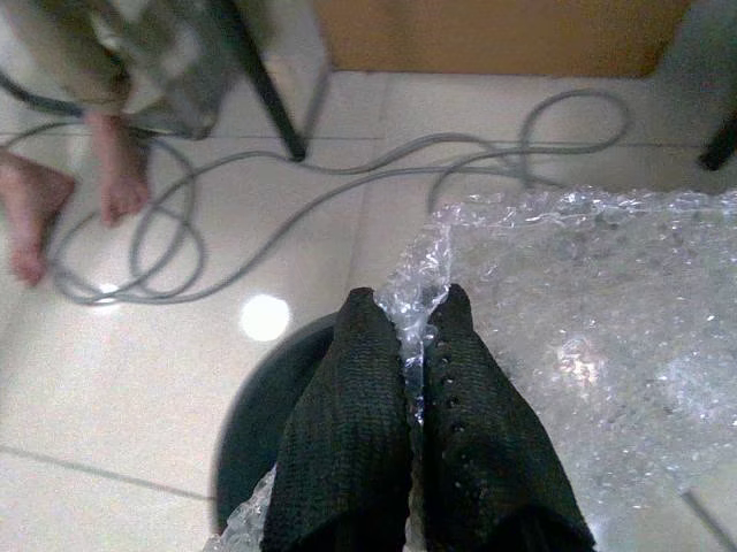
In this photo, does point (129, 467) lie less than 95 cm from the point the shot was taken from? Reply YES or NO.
YES

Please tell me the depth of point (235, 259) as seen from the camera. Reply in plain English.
Measured from the camera, point (235, 259) is 69.9 cm away.

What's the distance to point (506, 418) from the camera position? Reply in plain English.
Point (506, 418) lies at roughly 6.0 cm from the camera.

